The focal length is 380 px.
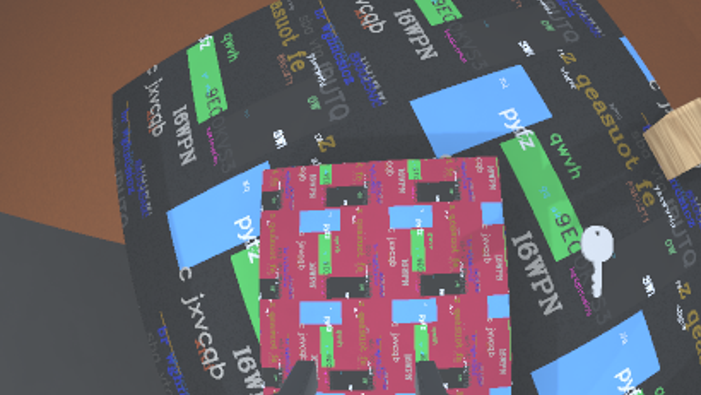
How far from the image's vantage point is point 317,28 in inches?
12.58

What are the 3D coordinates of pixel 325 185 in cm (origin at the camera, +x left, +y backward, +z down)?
(1.6, -24.0, -0.8)

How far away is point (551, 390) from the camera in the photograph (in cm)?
21.0

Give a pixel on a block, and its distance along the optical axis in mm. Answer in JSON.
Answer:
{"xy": [684, 139], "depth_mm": 196}

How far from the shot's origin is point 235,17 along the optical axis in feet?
4.80

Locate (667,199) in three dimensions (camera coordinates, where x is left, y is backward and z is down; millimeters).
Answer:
(-253, -227, -4)

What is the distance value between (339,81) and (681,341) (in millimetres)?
350

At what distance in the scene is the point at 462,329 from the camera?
0.20 m

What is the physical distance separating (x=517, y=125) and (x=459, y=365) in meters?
0.18

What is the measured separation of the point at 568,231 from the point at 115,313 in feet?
2.42

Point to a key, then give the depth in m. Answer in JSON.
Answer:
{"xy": [597, 252], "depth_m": 0.226}

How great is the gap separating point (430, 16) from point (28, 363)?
0.66 meters

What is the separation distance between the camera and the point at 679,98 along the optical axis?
1.04 metres

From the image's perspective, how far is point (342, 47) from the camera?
30.9 cm

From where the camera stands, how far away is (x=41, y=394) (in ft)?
1.18

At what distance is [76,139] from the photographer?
58.28 inches

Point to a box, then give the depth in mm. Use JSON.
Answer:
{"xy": [383, 306], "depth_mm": 214}
